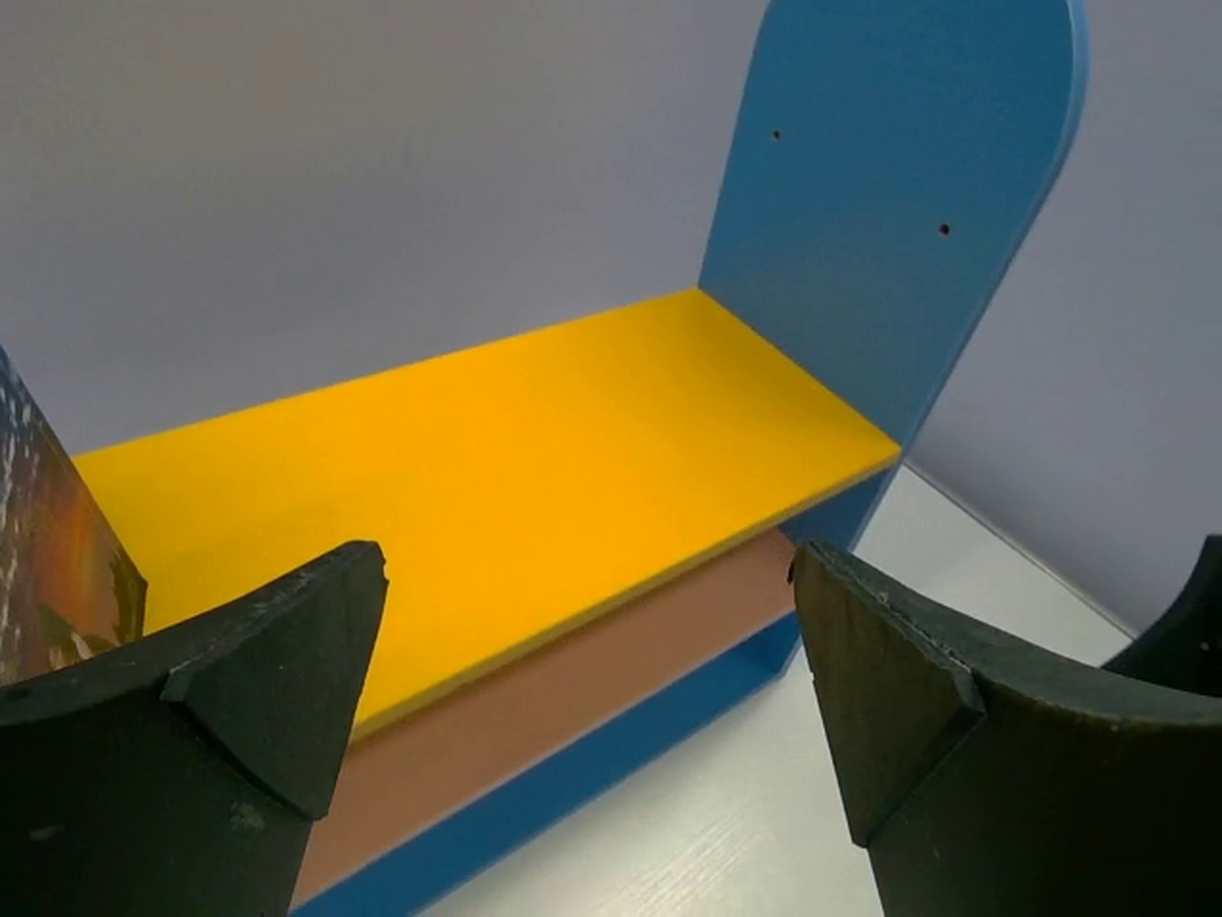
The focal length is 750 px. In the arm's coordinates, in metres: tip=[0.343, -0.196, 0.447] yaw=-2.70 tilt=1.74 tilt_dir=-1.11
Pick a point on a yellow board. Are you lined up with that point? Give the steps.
Yellow board: at (537, 476)
Spot straight below the gripper: (540, 873)
Error right in the image ≈ -0.016 m
Error up in the image ≈ 0.193 m
Image right, in the arm's axes = (cos(yaw), sin(yaw)) = (cos(-2.70), sin(-2.70)) = (-0.904, -0.427)
Image up, in the arm's axes = (-sin(yaw), cos(yaw)) = (0.427, -0.904)
Move = error right * image right + error up * image up = -0.016 * (-0.904, -0.427) + 0.193 * (0.427, -0.904) = (0.097, -0.168) m
Goal = tip + move = (0.343, -0.196) + (0.097, -0.168) = (0.440, -0.364) m
Distance to move = sqrt(0.097^2 + (-0.168)^2) = 0.194 m
Lined up (within 0.02 m)? 0.194 >= 0.02, so no
